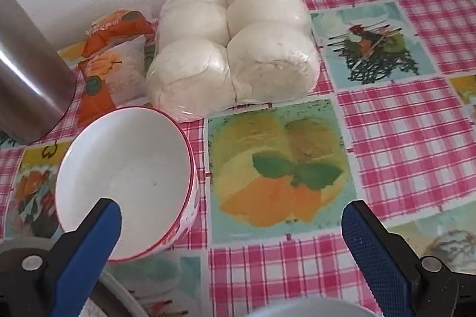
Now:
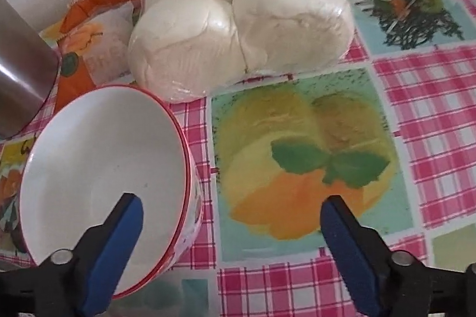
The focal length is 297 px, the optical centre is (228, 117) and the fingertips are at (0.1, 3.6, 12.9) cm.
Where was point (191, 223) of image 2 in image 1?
[189, 214]
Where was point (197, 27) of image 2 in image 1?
[200, 67]
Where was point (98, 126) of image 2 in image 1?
[120, 138]
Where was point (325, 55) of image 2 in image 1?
[296, 89]
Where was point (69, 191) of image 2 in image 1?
[93, 187]
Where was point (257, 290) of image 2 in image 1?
[238, 265]
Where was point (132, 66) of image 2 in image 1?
[148, 92]
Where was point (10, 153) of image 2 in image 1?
[31, 156]
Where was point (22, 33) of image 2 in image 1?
[46, 52]
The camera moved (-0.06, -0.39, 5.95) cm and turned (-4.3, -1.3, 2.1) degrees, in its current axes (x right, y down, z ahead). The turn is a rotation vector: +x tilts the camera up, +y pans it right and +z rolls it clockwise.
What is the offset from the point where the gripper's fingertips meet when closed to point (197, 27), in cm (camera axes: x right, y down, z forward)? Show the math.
Same point in image 1: (200, 67)
Lens distortion: too large to triangulate
Estimated depth ≈ 15.7 cm
Right of the camera ≈ -1.7 cm
Down from the camera ≈ -5.0 cm
Offset = (right, down, depth) - fingertips = (-1.7, -5.0, 15.7) - (0.1, 3.6, 12.9) = (-1.8, -8.6, 2.8) cm
Between the fingers? no
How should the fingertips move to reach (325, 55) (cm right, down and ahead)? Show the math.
Same point in image 1: (296, 89)
Lens distortion: too large to triangulate
Estimated depth ≈ 17.9 cm
Right of the camera ≈ 6.1 cm
Down from the camera ≈ -4.0 cm
Offset = (right, down, depth) - fingertips = (6.1, -4.0, 17.9) - (0.1, 3.6, 12.9) = (6.0, -7.6, 5.0) cm
Between the fingers? no
